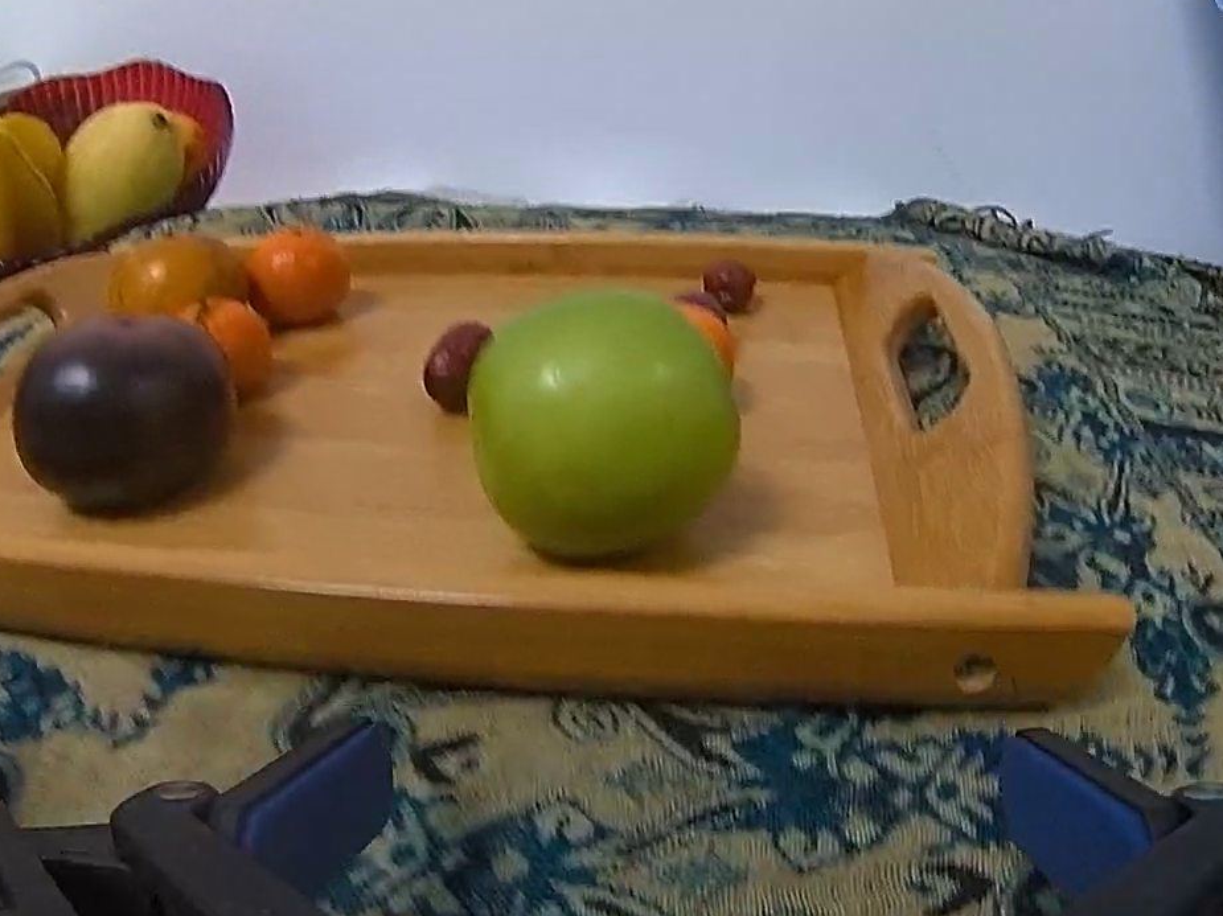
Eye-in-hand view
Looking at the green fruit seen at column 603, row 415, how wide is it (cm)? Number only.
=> 5.6
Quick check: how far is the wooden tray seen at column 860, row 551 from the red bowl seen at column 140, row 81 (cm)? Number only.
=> 63.5
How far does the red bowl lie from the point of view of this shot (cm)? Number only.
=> 57.6
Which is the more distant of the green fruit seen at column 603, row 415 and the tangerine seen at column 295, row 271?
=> tangerine
